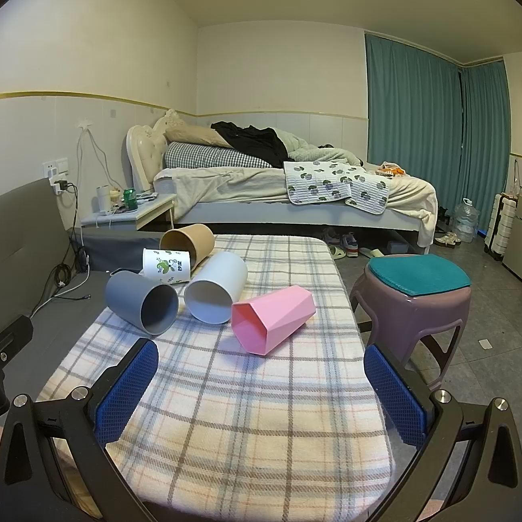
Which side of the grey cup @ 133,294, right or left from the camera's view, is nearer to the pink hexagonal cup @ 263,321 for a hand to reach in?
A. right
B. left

A

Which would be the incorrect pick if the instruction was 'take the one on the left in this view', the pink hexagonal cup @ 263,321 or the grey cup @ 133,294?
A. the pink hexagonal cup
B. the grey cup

A

